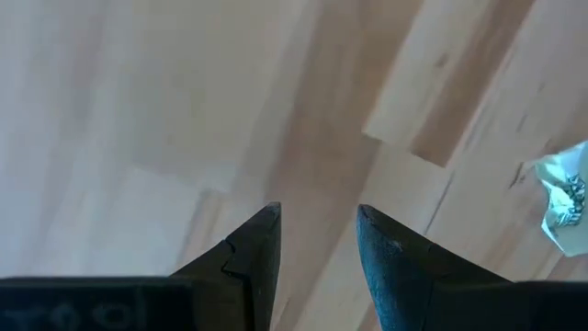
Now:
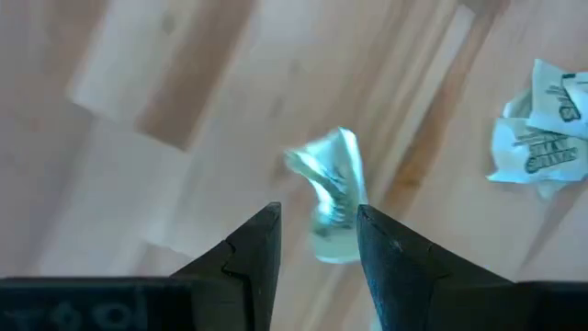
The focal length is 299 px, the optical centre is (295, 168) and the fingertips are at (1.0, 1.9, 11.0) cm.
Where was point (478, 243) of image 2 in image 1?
out of view
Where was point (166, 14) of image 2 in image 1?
[441, 51]
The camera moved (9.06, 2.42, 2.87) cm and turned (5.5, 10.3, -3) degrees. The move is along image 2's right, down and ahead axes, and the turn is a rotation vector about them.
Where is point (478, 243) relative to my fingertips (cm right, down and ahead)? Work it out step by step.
In image 1: out of view, so can't triangulate
Depth: about 16.0 cm
Right of the camera = (x - centre x) * depth / focal length = (478 - 295) * 16.0 / 299 = 9.8 cm
Down from the camera = (y - centre y) * depth / focal length = (243 - 168) * 16.0 / 299 = 4.0 cm
Offset = (right, down, depth) - fingertips = (9.8, 4.0, 16.0) - (1.0, 1.9, 11.0) = (8.8, 2.1, 5.0) cm
If I closed now, would that point be between the fingertips? no
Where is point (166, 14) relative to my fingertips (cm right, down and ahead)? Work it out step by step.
In image 1: (441, 51)
Lens distortion: small
Without the rotation = (441, 51) rotated by (-5.5, -10.3, 3) degrees = (381, 95)
Shift in x = 381 - 166 = 215 px
Pixels from centre = 381 - 295 = 86 px
Depth = (focal length * move right - pixels from centre * move ahead) / shift = (299 * 9.06 - 86 * 2.87) / 215 = (2708.94 - 246.82) / 215 = 2462.12 / 215 = 11.5 cm
Right of the camera: about -5.0 cm
Down from the camera: about -6.1 cm
Offset = (right, down, depth) - fingertips = (-5.0, -6.1, 11.5) - (1.0, 1.9, 11.0) = (-6.0, -8.0, 0.5) cm
If I closed now, would that point be between the fingertips? no
